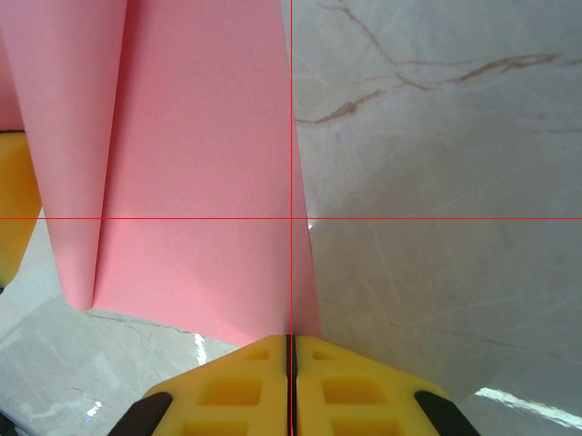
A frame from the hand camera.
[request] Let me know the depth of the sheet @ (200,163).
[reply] Approximately 8.2 cm.
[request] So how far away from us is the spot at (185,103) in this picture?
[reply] 7.6 cm from the camera.
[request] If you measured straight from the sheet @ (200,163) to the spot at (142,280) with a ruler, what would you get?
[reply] Estimated: 5.2 cm.
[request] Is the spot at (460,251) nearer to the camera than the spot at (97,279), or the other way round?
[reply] The spot at (460,251), it seems.
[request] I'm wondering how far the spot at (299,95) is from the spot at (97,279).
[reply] I'd say 10.1 cm.
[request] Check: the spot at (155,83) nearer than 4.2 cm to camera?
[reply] no
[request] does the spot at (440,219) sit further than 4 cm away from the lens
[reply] yes
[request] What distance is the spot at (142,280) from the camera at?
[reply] Approximately 11.3 cm.
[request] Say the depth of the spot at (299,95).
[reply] The camera is 6.5 cm from the spot at (299,95).
